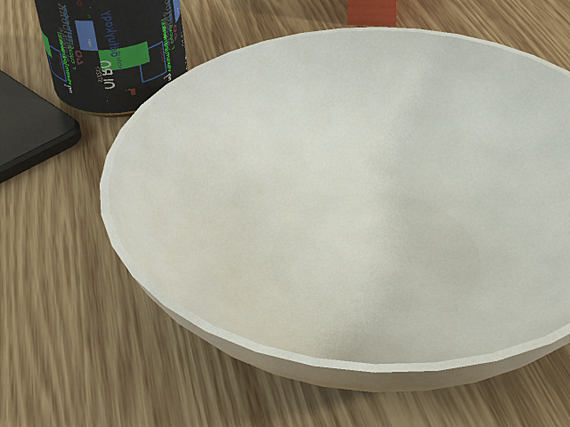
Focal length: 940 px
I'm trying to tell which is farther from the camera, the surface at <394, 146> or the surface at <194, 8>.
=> The surface at <194, 8>
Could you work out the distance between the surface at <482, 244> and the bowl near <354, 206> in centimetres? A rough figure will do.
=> Around 5 centimeters
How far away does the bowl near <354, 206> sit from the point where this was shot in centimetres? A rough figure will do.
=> Around 38 centimeters
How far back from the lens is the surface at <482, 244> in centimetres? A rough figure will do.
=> Around 36 centimeters
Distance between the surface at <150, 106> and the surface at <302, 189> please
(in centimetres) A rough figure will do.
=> Around 7 centimeters
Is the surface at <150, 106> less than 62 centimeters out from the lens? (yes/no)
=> Yes
